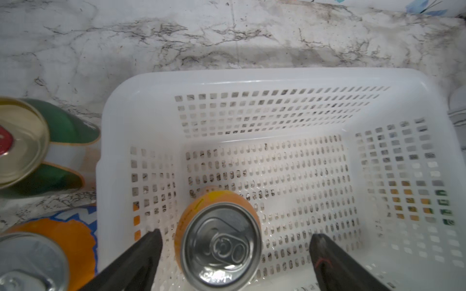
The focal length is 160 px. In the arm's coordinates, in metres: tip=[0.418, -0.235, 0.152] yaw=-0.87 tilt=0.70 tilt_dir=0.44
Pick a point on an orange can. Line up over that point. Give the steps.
Orange can: at (217, 234)
Going straight down, the gripper lands at: (230, 233)
Error right in the image ~ -0.008 m
Error up in the image ~ -0.001 m
Image right, in the arm's axes = (cos(yaw), sin(yaw)) = (cos(-0.87), sin(-0.87)) = (0.645, -0.764)
Image up, in the arm's axes = (-sin(yaw), cos(yaw)) = (0.764, 0.645)
Move = error right * image right + error up * image up = -0.008 * (0.645, -0.764) + (-0.001) * (0.764, 0.645) = (-0.006, 0.005) m
New position = tip + move = (0.418, -0.235) + (-0.006, 0.005) = (0.412, -0.230) m
Distance to move = sqrt((-0.006)**2 + 0.005**2) = 0.008 m
Lined up to begin with (within 0.02 m)? 0.008 < 0.02, so yes
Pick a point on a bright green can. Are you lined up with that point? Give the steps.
Bright green can: at (49, 142)
Going straight down, the gripper lands at: (230, 233)
Error right in the image ~ -0.115 m
Error up in the image ~ 0.055 m
Image right, in the arm's axes = (cos(yaw), sin(yaw)) = (cos(-0.87), sin(-0.87)) = (0.645, -0.764)
Image up, in the arm's axes = (-sin(yaw), cos(yaw)) = (0.764, 0.645)
Move = error right * image right + error up * image up = -0.115 * (0.645, -0.764) + 0.055 * (0.764, 0.645) = (-0.032, 0.123) m
New position = tip + move = (0.418, -0.235) + (-0.032, 0.123) = (0.386, -0.112) m
Distance to move = sqrt((-0.032)**2 + 0.123**2) = 0.127 m
Lined up (within 0.02 m)? 0.127 >= 0.02, so no
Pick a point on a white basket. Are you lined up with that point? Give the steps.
White basket: at (334, 146)
Going straight down, the gripper lands at: (230, 233)
Error right in the image ~ 0.195 m
Error up in the image ~ 0.088 m
Image right, in the arm's axes = (cos(yaw), sin(yaw)) = (cos(-0.87), sin(-0.87)) = (0.645, -0.764)
Image up, in the arm's axes = (-sin(yaw), cos(yaw)) = (0.764, 0.645)
Move = error right * image right + error up * image up = 0.195 * (0.645, -0.764) + 0.088 * (0.764, 0.645) = (0.193, -0.092) m
New position = tip + move = (0.418, -0.235) + (0.193, -0.092) = (0.611, -0.327) m
Distance to move = sqrt(0.193**2 + (-0.092)**2) = 0.214 m
Lined up (within 0.02 m)? 0.214 >= 0.02, so no
